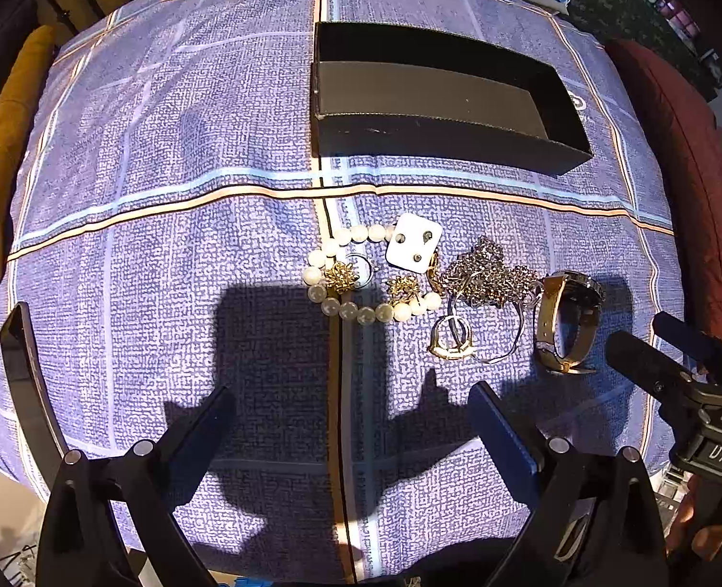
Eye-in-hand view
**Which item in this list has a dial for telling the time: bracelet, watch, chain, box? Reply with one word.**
Watch

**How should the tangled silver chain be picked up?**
Gently, without pulling the knots tight

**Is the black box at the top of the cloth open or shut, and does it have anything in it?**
Open and empty

**is the spot at (336, 499) further away than 6.9 centimeters from cam
Return a boolean.**
true

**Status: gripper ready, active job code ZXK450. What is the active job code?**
ZXK450

**So how far away from us is the white earring card at (412, 249) in this picture?**
16.8 centimeters

**Estimate, in the real 3D scene, the distance from the black box at (429, 98) to the watch at (568, 321).**
19.3 centimeters

**Find the depth of the watch at (568, 321).**
17.3 centimeters

